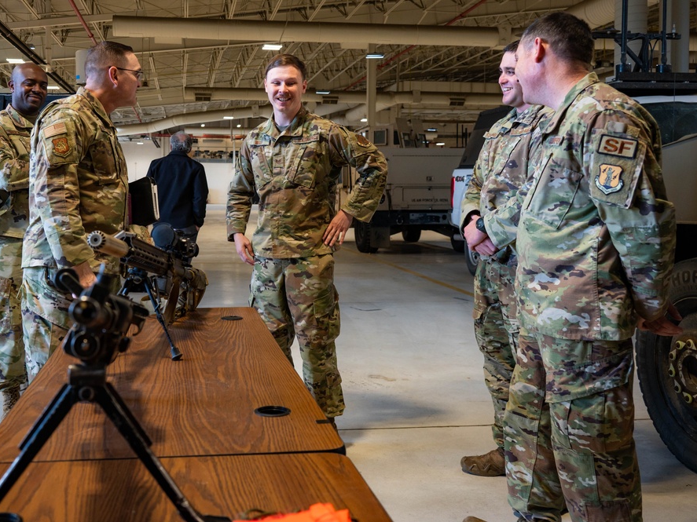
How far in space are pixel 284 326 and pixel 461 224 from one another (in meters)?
0.97

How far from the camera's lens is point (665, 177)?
3303mm

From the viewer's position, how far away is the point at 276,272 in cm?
354

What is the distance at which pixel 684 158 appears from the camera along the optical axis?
10.5 ft

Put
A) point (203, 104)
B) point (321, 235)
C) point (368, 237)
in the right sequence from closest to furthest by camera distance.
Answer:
point (321, 235), point (368, 237), point (203, 104)

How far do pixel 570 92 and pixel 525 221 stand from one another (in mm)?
402

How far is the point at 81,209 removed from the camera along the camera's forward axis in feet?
9.22

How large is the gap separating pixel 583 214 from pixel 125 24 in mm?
12593

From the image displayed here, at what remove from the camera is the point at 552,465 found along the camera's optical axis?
8.12 ft

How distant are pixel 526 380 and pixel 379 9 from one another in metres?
16.0

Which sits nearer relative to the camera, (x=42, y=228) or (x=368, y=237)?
(x=42, y=228)

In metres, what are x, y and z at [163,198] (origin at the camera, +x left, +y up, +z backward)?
(1.81, 0.61, -7.29)

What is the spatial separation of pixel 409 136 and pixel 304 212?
11090 mm

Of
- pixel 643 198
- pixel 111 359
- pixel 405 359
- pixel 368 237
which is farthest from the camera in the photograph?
pixel 368 237

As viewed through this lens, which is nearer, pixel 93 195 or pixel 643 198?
pixel 643 198

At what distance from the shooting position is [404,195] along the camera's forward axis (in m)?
12.0

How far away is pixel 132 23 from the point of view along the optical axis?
43.1 feet

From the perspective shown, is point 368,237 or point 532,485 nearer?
point 532,485

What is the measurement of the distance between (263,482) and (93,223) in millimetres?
1795

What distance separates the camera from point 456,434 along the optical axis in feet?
12.8

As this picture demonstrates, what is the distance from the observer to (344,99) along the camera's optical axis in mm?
23143

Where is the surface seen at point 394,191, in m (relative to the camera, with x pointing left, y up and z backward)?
(-0.74, 1.11, -11.95)

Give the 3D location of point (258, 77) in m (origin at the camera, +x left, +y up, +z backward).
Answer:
(3.23, 6.57, -26.60)
